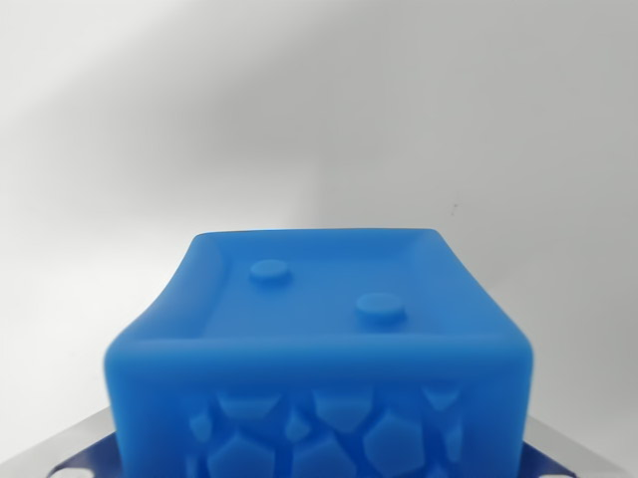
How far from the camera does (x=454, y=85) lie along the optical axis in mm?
140

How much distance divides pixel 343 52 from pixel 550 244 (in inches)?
3.29

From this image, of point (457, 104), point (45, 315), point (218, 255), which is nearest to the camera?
point (218, 255)

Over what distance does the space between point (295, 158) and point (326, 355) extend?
0.088m

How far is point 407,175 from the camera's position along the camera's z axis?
0.147 metres

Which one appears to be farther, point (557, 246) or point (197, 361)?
point (557, 246)

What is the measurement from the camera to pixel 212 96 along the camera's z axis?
14.1 centimetres

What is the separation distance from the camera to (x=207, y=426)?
0.070 meters

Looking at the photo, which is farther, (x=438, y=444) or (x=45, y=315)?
(x=45, y=315)

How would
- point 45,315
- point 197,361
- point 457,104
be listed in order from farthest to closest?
point 45,315 → point 457,104 → point 197,361

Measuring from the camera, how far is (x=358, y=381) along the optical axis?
0.068 meters

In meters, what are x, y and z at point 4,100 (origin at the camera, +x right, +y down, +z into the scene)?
(-0.090, -0.039, 0.142)

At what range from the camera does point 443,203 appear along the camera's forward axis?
15.0 centimetres

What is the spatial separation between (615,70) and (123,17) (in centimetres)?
13.4

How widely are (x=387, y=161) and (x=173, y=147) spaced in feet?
0.202

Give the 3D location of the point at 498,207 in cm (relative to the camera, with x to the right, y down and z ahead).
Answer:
(5.1, -1.0, 15.0)

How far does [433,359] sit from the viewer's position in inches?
2.72

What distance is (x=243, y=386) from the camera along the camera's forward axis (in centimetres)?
6.8

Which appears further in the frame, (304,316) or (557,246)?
(557,246)

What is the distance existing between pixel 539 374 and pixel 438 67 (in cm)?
10.4

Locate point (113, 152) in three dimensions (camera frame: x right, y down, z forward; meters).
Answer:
(-0.061, -0.025, 0.146)

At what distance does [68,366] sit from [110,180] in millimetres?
66

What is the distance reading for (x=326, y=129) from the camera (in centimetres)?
14.4
